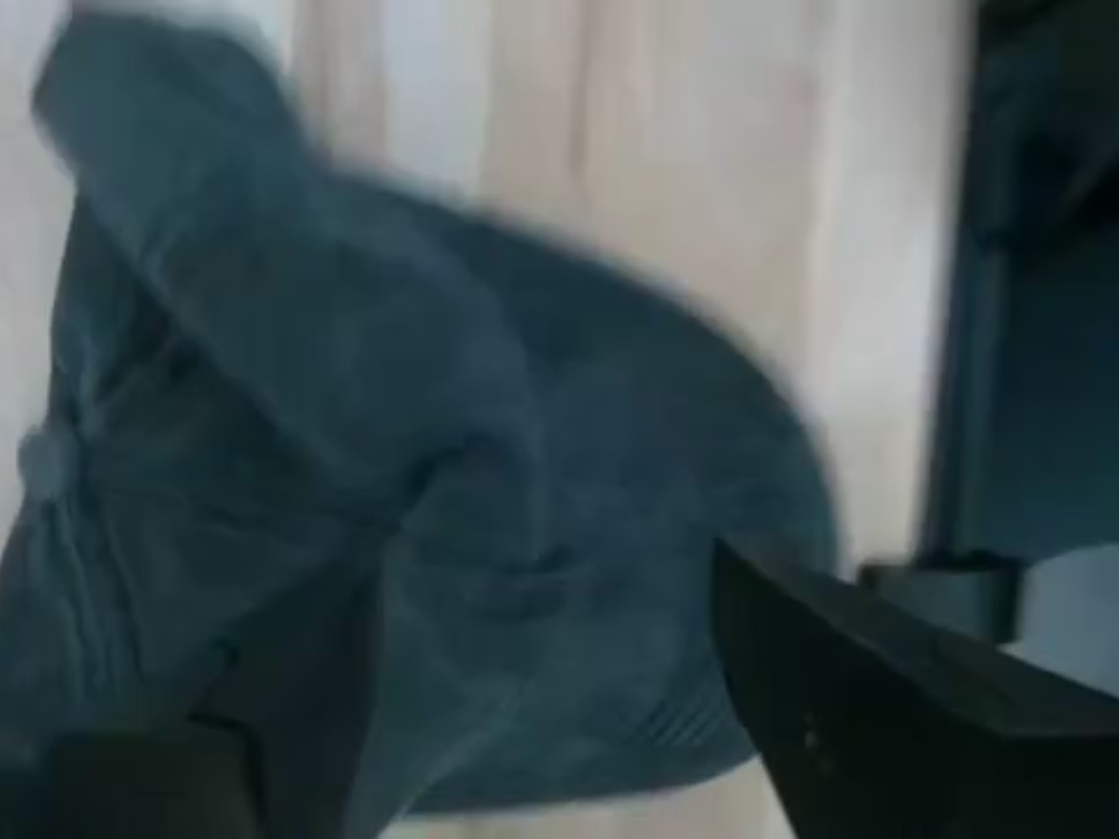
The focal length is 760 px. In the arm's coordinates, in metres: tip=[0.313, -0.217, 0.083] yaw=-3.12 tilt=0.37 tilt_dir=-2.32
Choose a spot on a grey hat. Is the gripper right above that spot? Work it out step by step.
Grey hat: pixel (395, 467)
Spot straight below the gripper: (483, 518)
Error right in the picture ≈ -0.016 m
Error up in the picture ≈ 0.009 m
Picture right, in the arm's axes = (cos(yaw), sin(yaw)) = (cos(-3.12), sin(-3.12)) = (-1.000, -0.022)
Picture up, in the arm's axes = (-sin(yaw), cos(yaw)) = (0.022, -1.000)
Move = error right × picture right + error up × picture up = -0.016 × (-1.000, -0.022) + 0.009 × (0.022, -1.000) = (0.016, -0.009) m
Goal = tip + move = (0.313, -0.217) + (0.016, -0.009) = (0.329, -0.226) m
Distance to move = √(0.016² + (-0.009)²) = 0.018 m
Lined up (within 0.02 m)? 0.018 < 0.02, so yes
